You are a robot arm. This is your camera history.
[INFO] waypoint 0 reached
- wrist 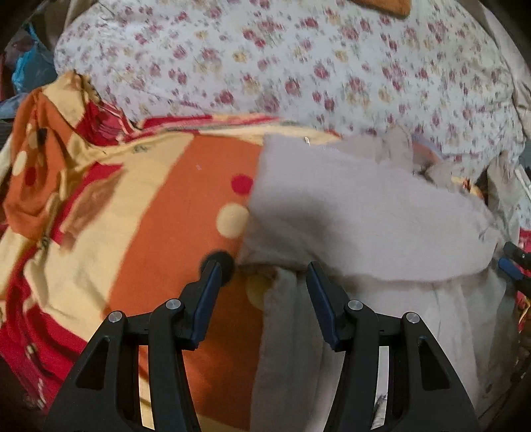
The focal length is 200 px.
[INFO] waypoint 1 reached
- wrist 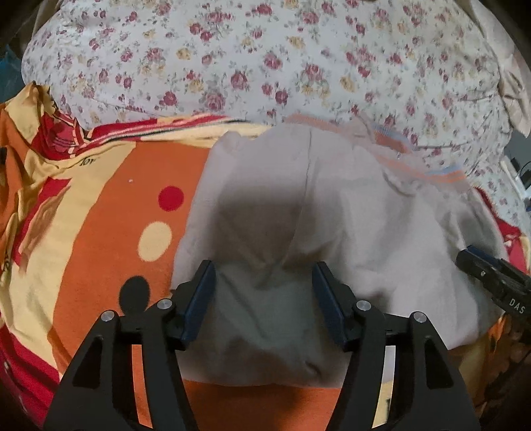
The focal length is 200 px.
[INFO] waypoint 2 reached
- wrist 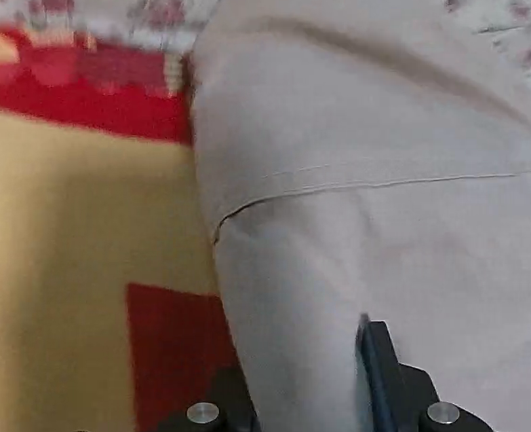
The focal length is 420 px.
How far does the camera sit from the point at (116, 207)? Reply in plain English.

The point at (116, 207) is at a depth of 191mm.

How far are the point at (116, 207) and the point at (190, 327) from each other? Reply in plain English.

A straight line from the point at (116, 207) to the point at (190, 327) would be 67mm long.

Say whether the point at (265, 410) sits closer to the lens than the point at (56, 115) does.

Yes

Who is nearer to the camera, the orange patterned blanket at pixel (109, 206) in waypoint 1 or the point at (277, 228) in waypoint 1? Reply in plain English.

In the comparison between the orange patterned blanket at pixel (109, 206) in waypoint 1 and the point at (277, 228) in waypoint 1, the closer to the camera is the point at (277, 228) in waypoint 1.

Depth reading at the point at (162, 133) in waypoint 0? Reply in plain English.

The depth of the point at (162, 133) in waypoint 0 is 284mm.

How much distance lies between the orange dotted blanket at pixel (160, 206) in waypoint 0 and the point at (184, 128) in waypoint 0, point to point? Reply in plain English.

In the real scene, the orange dotted blanket at pixel (160, 206) in waypoint 0 and the point at (184, 128) in waypoint 0 are separated by 170mm, point to point.

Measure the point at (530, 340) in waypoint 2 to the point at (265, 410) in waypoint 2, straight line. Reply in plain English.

The distance separating the point at (530, 340) in waypoint 2 and the point at (265, 410) in waypoint 2 is roughly 112mm.

